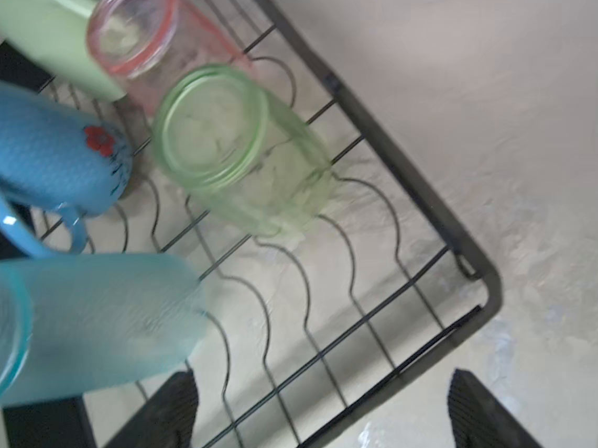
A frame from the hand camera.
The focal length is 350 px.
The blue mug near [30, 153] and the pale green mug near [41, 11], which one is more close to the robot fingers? blue mug
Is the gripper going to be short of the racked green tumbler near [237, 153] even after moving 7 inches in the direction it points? Nope.
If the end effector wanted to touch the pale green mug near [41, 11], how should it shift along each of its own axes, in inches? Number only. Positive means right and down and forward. [-8.1, -3.4, 8.8]
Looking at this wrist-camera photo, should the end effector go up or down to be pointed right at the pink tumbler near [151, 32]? up
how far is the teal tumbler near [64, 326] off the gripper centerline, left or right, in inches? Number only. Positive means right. -4.8
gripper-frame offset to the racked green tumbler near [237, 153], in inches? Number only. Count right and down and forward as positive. [-1.7, -1.1, 4.0]
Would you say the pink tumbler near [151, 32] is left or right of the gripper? left
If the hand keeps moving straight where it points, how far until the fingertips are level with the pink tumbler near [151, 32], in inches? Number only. 6.8
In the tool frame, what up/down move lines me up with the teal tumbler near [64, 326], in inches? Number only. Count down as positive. 1.4
